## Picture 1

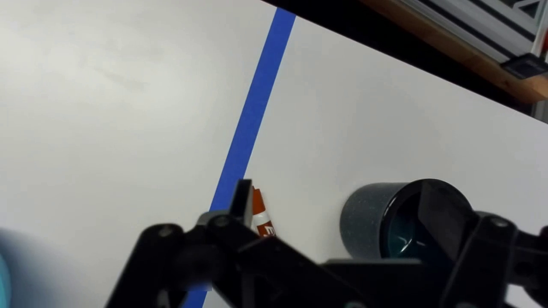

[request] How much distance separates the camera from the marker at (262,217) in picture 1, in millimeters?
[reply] Approximately 328 millimeters.
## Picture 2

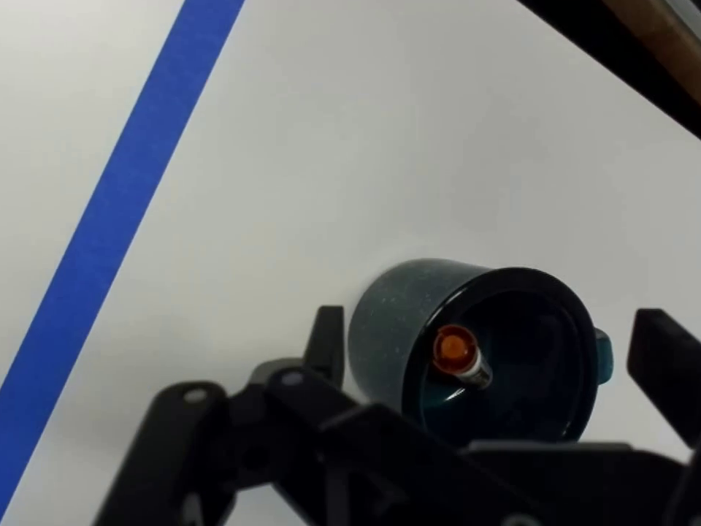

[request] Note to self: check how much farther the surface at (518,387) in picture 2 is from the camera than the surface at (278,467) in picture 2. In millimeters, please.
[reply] Estimated 166 millimeters.
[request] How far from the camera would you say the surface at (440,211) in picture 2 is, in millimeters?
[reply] 313 millimeters, roughly.
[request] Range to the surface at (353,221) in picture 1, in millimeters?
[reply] Depth: 323 millimeters.
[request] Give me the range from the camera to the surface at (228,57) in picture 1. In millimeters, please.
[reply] The camera is 340 millimeters from the surface at (228,57) in picture 1.
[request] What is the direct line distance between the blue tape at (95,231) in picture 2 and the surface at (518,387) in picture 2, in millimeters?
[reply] My estimate is 226 millimeters.
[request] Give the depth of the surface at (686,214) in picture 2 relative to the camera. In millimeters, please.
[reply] The depth is 371 millimeters.
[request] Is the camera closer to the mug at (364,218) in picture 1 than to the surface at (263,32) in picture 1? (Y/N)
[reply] Y.
